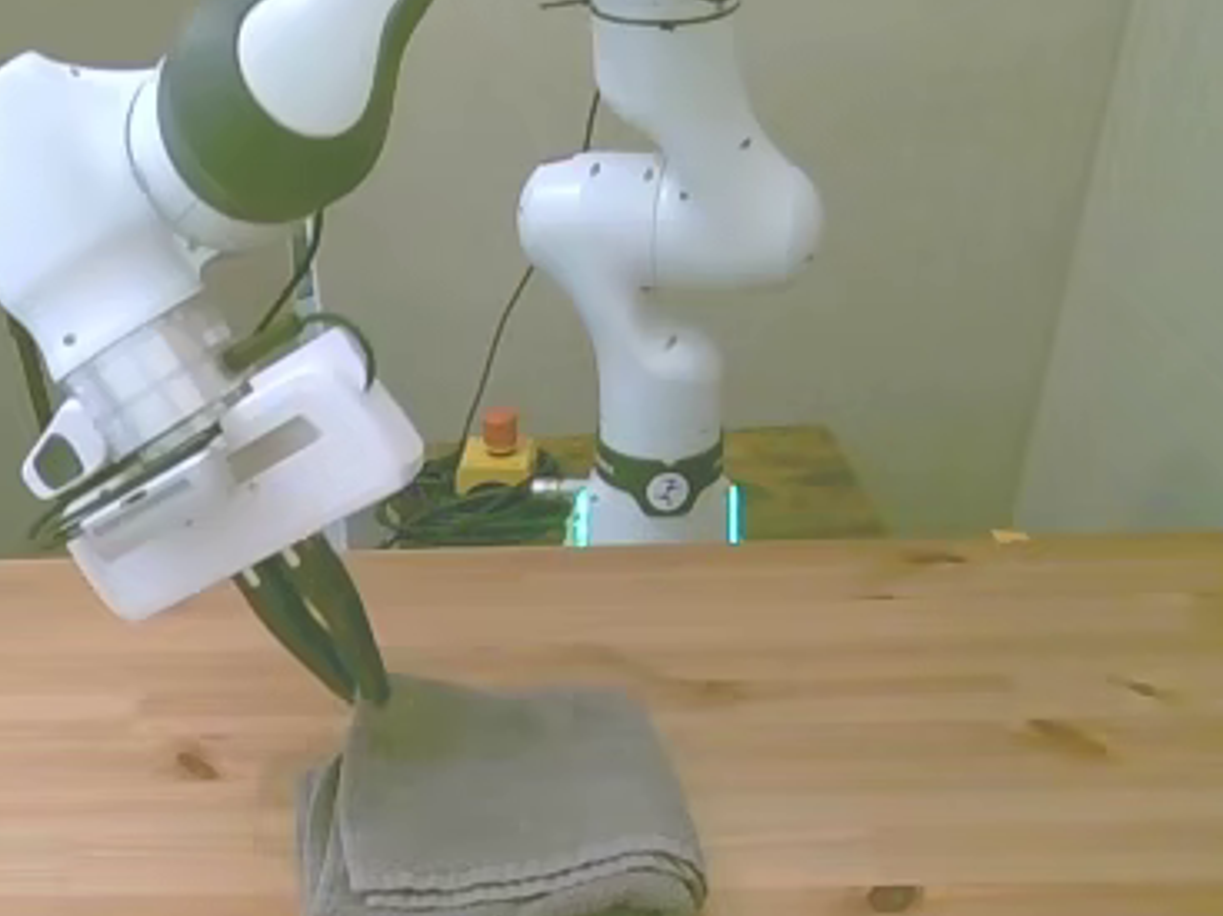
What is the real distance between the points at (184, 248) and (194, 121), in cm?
9.6
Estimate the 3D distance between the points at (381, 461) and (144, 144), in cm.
18.0
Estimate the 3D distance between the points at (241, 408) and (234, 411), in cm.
0.4
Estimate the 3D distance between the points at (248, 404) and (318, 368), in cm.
4.2
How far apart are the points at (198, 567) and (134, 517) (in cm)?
4.2
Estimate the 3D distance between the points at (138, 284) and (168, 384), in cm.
4.7
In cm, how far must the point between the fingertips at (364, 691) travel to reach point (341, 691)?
1.5
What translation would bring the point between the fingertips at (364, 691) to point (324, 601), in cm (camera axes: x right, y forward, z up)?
-1.8, -3.5, 4.8
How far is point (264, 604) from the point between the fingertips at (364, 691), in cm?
7.3
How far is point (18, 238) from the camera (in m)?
0.586
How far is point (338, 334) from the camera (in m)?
0.609
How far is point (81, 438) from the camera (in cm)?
63.6
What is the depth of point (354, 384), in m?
0.614
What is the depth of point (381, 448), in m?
0.615
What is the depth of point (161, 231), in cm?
62.6
